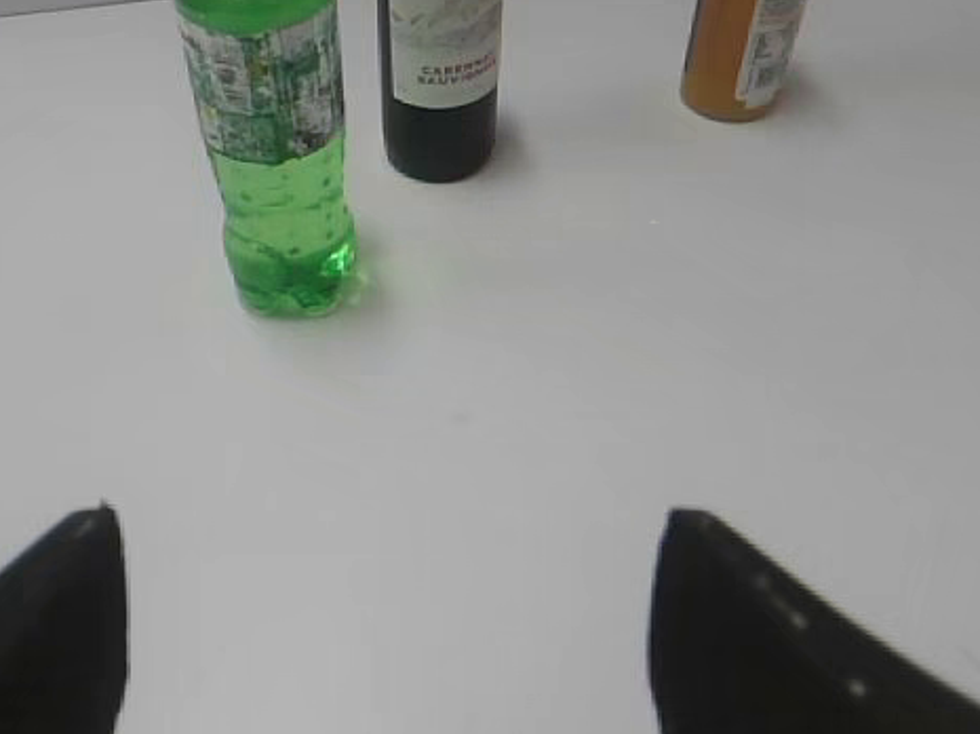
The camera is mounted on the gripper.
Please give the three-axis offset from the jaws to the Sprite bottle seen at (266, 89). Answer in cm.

4.2 centimetres to the left; 1.4 centimetres up; 29.6 centimetres forward

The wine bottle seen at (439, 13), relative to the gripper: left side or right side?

right

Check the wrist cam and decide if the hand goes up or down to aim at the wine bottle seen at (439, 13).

up

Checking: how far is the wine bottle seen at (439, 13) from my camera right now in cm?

approx. 47.5 centimetres

